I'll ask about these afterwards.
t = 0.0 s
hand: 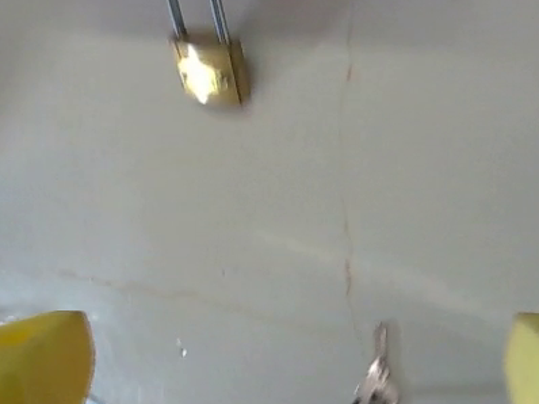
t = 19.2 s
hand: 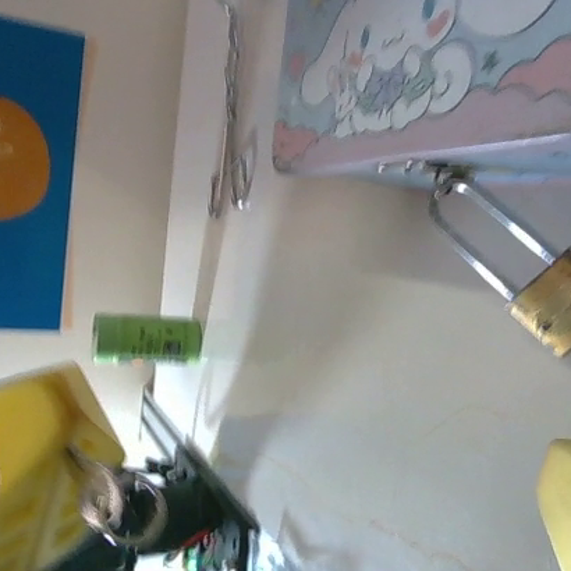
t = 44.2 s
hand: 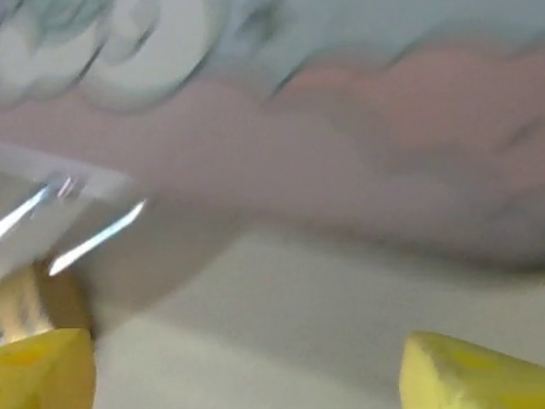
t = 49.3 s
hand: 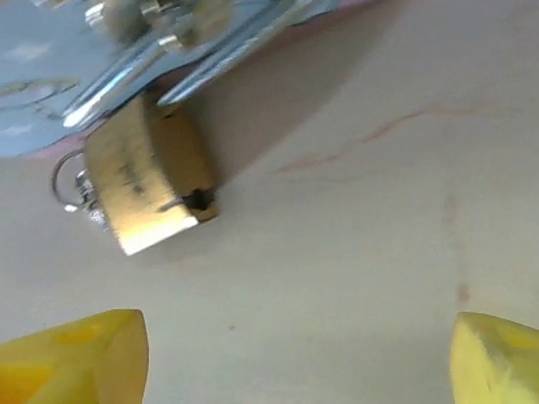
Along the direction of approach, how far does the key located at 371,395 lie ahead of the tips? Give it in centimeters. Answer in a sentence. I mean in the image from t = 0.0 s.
That'd be 7.1 centimetres.
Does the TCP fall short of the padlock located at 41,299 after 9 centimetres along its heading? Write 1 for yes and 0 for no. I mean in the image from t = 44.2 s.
0
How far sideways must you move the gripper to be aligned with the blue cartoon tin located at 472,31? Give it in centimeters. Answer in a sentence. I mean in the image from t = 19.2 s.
It comes to 5.5 centimetres right.
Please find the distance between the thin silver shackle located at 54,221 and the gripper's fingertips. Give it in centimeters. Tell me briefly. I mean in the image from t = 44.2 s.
Estimated at 9.4 centimetres.
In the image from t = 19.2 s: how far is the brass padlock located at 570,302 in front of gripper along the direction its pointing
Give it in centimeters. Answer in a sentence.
The brass padlock located at 570,302 is 8.4 centimetres ahead.
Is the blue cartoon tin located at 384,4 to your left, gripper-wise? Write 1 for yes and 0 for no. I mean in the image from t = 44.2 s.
0
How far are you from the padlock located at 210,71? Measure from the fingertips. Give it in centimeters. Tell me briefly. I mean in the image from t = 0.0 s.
Close to 12.9 centimetres.
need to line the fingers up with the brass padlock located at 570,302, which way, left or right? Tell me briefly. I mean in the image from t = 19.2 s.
Looks like right.
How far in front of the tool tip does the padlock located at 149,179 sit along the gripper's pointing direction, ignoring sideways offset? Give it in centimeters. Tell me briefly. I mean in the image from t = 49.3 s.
2.6 centimetres from the fingertips.
